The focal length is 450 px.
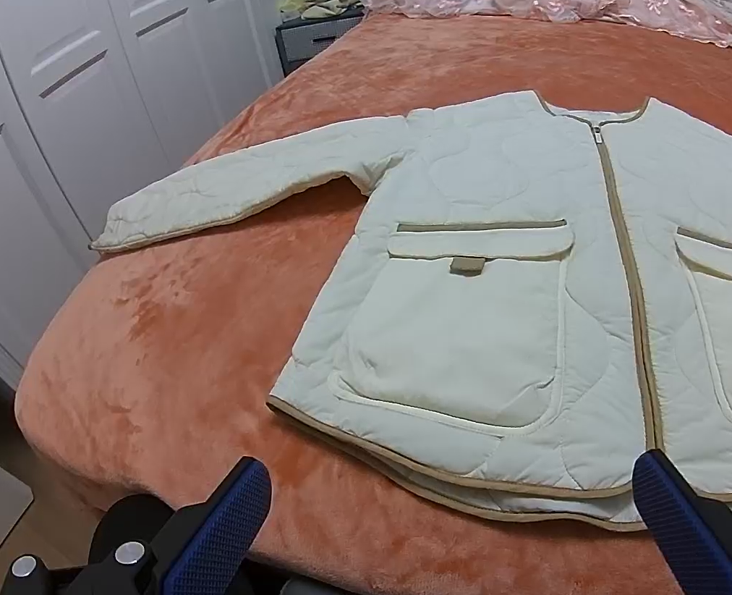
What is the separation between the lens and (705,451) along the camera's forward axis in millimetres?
213

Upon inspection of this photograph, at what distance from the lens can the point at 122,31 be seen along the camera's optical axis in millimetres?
1039

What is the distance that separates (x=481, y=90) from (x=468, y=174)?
31.0cm

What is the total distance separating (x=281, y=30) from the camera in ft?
5.657

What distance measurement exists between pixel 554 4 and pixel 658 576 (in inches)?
56.00

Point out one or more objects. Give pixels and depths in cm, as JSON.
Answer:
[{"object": "orange bed cover", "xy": [160, 347], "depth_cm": 41.2}, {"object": "cream quilted jacket", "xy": [520, 289], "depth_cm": 34.2}, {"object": "nightstand", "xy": [310, 35], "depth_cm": 169.2}]

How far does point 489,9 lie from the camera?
1159 mm

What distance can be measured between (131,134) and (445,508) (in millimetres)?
1375

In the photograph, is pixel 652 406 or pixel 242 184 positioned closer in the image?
pixel 652 406

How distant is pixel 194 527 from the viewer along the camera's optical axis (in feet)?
0.267

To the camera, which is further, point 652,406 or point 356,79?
point 356,79

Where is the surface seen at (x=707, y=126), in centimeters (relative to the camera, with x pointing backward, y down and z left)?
(-47.7, -26.5, -47.7)

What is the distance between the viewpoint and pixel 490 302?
0.338 metres

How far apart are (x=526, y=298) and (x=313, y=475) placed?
20.9 cm

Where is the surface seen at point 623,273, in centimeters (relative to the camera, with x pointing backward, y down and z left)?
(-33.8, -2.4, -21.8)

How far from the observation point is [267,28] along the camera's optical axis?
172.2cm

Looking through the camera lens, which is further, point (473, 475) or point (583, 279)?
point (583, 279)

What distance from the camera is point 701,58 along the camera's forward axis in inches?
31.06
